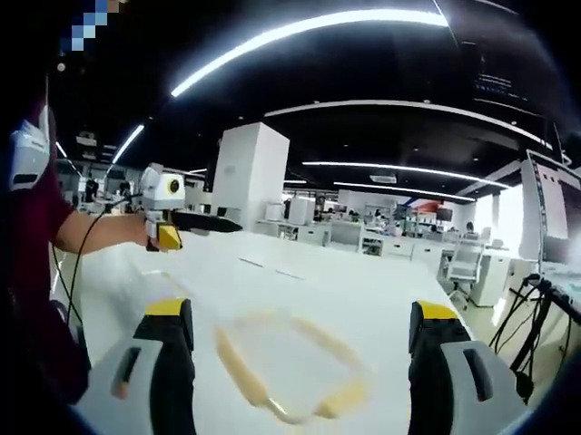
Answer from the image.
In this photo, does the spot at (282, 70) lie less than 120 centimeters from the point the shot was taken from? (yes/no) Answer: No.
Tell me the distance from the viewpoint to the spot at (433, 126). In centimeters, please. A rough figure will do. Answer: 258 centimeters.
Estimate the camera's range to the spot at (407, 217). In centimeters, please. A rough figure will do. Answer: 503 centimeters.
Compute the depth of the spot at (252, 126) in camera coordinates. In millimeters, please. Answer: 3390 millimeters.
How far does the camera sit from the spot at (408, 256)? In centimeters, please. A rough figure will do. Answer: 213 centimeters.
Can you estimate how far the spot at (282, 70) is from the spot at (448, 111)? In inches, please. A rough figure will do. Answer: 99 inches.
